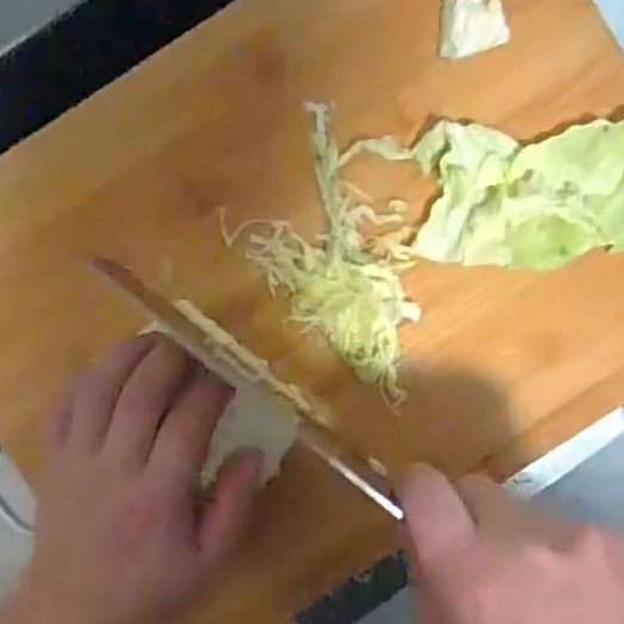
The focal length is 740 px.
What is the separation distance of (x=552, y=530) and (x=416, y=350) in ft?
0.48

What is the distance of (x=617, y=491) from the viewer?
418 millimetres

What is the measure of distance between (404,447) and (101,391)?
0.15 meters

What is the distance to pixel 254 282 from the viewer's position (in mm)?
383

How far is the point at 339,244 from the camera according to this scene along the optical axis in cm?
36.5

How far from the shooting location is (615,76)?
0.38 meters

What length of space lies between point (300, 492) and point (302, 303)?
100 mm

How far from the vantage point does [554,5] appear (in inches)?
14.61

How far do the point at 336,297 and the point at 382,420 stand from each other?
71mm

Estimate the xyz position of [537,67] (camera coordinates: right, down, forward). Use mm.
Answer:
(115, -124, 375)

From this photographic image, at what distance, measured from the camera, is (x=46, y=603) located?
1.051 ft

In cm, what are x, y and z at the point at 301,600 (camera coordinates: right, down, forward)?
(-0.6, 15.9, 40.5)

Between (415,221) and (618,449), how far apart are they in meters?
0.18

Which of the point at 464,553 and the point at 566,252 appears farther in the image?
the point at 566,252

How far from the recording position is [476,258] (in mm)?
369

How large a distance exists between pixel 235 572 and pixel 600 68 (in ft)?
1.07

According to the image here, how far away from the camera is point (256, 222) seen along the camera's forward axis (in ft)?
1.25

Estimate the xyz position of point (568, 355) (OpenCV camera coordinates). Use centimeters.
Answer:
(13.7, 2.3, 39.2)

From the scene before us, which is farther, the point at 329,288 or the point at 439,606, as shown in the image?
the point at 329,288

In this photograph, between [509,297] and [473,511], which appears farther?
[509,297]

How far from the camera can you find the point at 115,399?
320 mm
